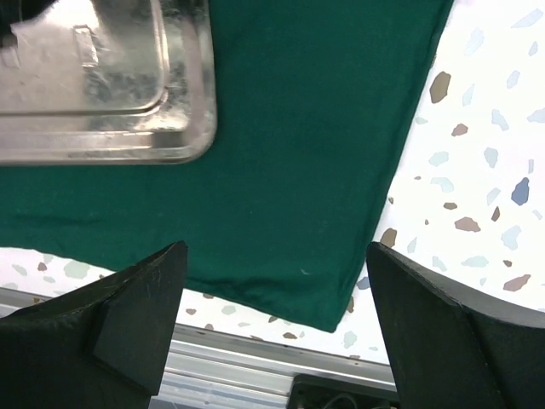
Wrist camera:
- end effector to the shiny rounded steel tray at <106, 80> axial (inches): 6
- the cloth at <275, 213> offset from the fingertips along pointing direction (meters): 0.09
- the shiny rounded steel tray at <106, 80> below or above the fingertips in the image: above
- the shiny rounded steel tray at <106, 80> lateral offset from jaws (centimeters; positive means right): -12
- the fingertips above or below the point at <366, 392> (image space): above
